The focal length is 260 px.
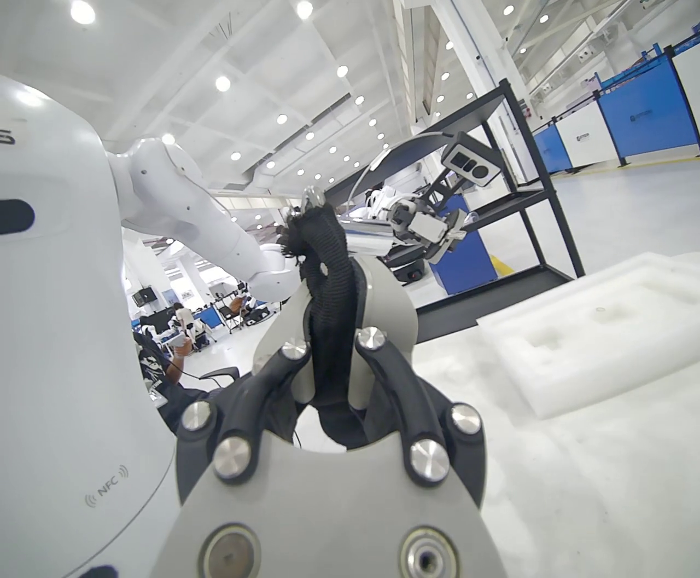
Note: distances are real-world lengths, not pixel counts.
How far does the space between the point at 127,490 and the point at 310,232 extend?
0.953 ft

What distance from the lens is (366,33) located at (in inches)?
167.18

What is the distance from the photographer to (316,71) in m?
4.710

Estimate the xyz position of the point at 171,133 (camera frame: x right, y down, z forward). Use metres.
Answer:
(-2.833, -2.598, 4.494)

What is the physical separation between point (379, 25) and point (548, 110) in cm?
343.4

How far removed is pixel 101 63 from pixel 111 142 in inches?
52.90

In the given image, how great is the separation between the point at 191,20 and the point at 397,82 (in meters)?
4.345

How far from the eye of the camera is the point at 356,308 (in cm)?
10.4

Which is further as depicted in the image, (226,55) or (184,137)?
(184,137)

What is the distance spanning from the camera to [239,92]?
14.246 ft

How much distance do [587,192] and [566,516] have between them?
429.2 centimetres

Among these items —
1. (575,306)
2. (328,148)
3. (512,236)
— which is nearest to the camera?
(575,306)

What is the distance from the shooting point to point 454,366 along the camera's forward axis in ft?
1.491

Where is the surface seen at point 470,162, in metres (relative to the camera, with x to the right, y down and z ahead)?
(0.159, -0.138, 0.293)

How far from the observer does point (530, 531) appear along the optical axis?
0.649 feet

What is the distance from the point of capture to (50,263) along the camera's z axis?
21.4cm

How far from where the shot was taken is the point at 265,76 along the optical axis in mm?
4350

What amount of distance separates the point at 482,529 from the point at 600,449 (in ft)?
1.025

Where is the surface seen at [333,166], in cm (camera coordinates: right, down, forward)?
(-2.4, -289.5, 654.3)

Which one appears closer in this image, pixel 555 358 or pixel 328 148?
pixel 555 358

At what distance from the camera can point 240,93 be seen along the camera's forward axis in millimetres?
4371

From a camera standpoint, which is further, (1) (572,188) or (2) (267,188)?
(2) (267,188)

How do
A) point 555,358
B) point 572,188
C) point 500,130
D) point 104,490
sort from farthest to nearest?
point 500,130 → point 572,188 → point 555,358 → point 104,490
